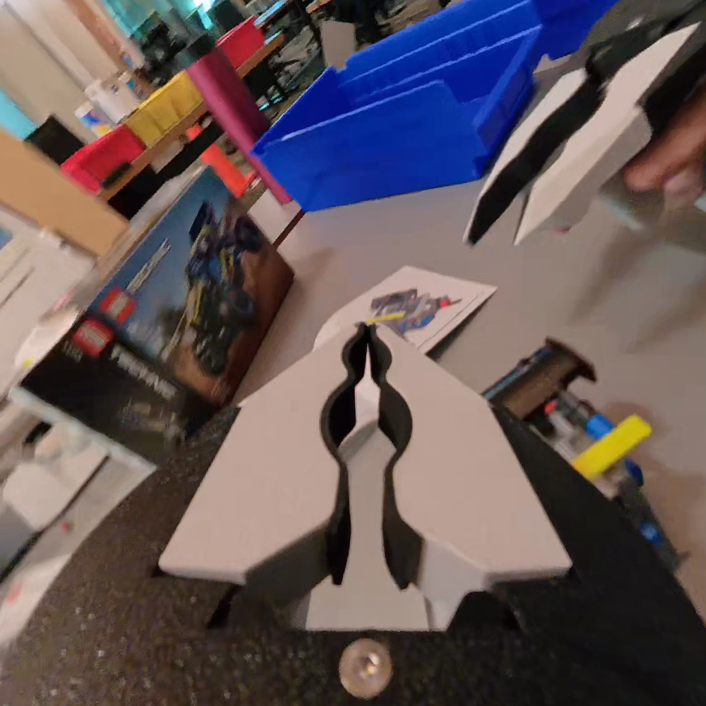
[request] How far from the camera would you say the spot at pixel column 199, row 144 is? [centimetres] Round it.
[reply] Approximately 189cm.
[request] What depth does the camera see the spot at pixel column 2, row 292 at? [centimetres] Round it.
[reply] Somewhere near 38cm.
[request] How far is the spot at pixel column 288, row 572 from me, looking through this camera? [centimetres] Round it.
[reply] Approximately 7cm.
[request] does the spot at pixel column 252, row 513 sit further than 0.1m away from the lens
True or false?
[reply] false
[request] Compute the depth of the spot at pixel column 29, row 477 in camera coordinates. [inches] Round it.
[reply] Approximately 20in.
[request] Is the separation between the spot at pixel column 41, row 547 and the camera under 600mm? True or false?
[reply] true
